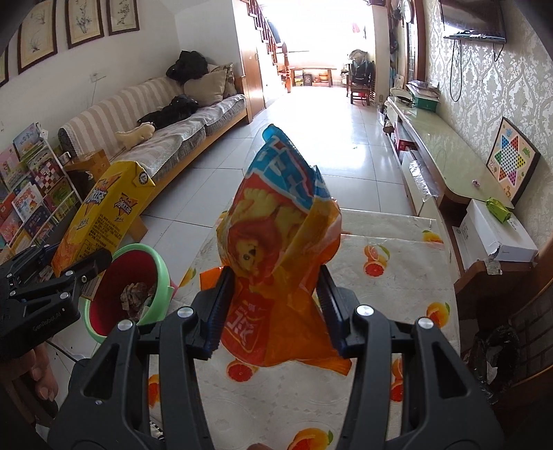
From the long TV cabinet near (x=446, y=166), how far is the spot at (x=138, y=70)? No need to be exact. -> 257 centimeters
What's the spatial distance between the green-rimmed red bin near (x=138, y=284) and the carton near (x=104, y=215)? No need to be exact. -> 39 centimeters
How much depth separates the table near (x=397, y=284) from the spot at (x=119, y=140)? No need to be exact. -> 91 centimeters
Tell me: the long TV cabinet near (x=446, y=166) or the green-rimmed red bin near (x=138, y=284), which is nearer the camera? -> the green-rimmed red bin
Which is closer: the carton near (x=104, y=215), the spot at (x=135, y=307)? -> the carton near (x=104, y=215)
